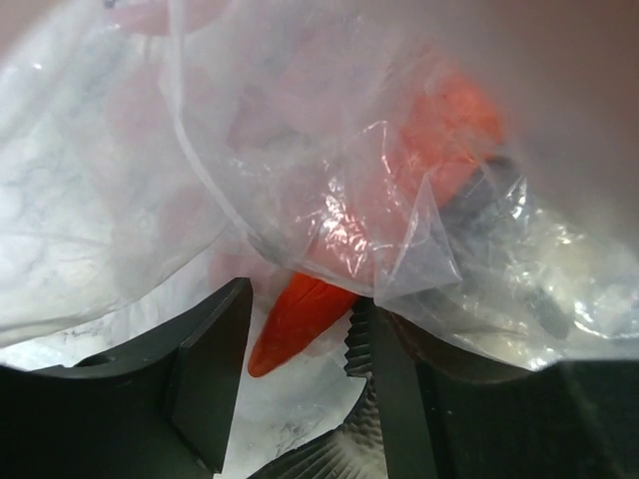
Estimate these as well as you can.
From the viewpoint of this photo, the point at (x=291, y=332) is 15 centimeters away.
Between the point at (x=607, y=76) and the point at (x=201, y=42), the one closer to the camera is the point at (x=201, y=42).
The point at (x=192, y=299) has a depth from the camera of 15 centimeters.
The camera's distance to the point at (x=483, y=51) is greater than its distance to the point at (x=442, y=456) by 9 centimeters.
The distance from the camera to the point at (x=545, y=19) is 16 centimeters.
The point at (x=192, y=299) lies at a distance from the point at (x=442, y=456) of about 11 centimeters.
